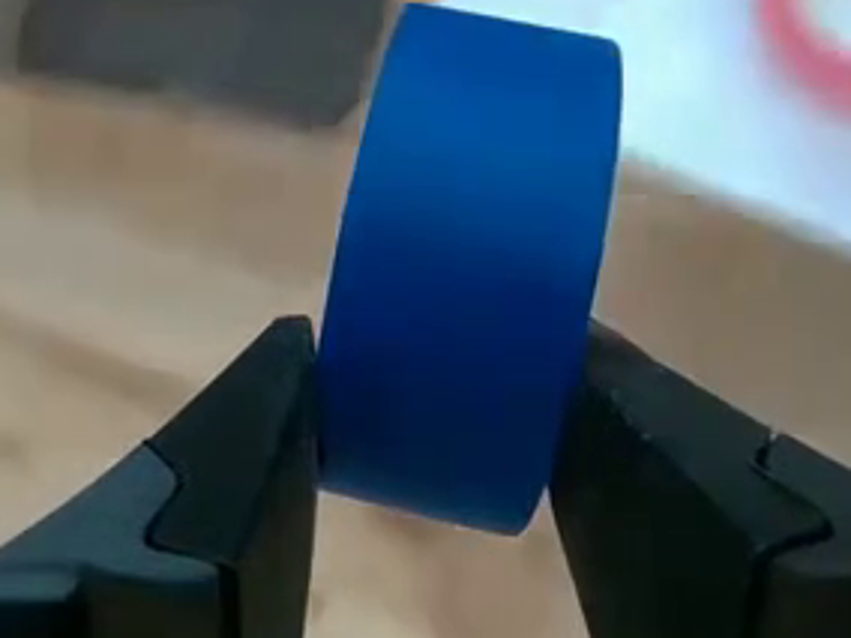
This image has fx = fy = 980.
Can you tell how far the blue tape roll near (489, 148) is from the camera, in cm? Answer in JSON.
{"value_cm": 9}

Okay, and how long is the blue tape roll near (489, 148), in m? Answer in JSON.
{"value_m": 0.05}

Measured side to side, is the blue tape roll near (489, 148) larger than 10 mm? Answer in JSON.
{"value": true}

